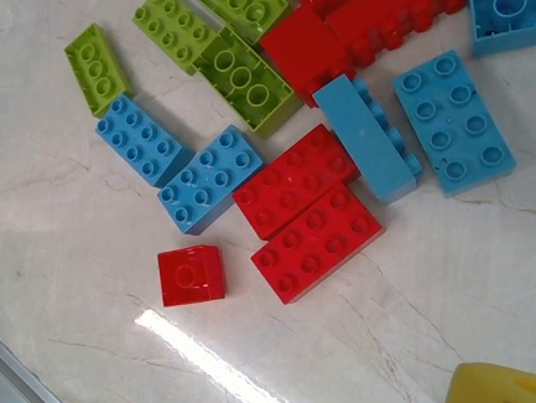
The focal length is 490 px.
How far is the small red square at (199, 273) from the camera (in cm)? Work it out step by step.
Actual size ≈ 3.7 cm
Opposite edges: (160, 279), (222, 270)
Apparent size = √((222 − 160)² + (279 − 270)²) = 63 px
Depth = focal length × actual size / apparent size = 490 × 3.7 / 63 = 28.8 cm
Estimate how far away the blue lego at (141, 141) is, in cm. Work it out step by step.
Actual size ≈ 3.2 cm
Opposite edges: (126, 160), (158, 122)
Apparent size = √((158 − 126)² + (160 − 122)²) = 50 px
Depth = focal length × actual size / apparent size = 490 × 3.2 / 50 = 31.4 cm
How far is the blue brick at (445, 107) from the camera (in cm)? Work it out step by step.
Actual size ≈ 6.3 cm
Opposite edges: (424, 65), (482, 182)
Apparent size = √((482 − 424)² + (182 − 65)²) = 131 px
Depth = focal length × actual size / apparent size = 490 × 6.3 / 131 = 23.6 cm
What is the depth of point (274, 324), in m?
0.275
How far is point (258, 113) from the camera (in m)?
0.279
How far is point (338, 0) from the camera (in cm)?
26.8
